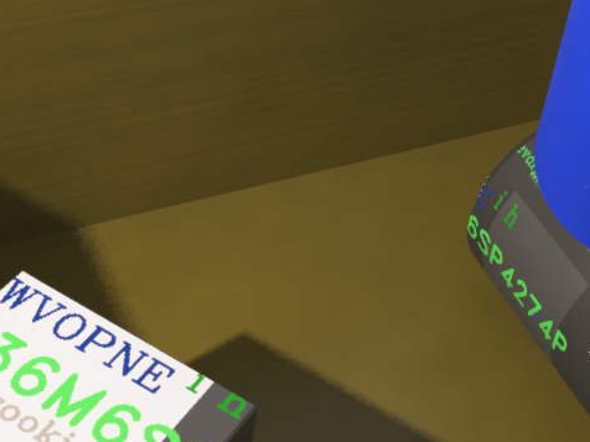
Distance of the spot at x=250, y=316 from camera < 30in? Yes
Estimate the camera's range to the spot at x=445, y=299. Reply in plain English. The spot at x=445, y=299 sits about 18.9in away.
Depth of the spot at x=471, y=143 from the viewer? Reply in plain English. I'd say 21.7in.
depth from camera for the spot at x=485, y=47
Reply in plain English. That's 20.2in.
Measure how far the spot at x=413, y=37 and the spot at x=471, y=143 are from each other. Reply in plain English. My estimate is 3.1in.
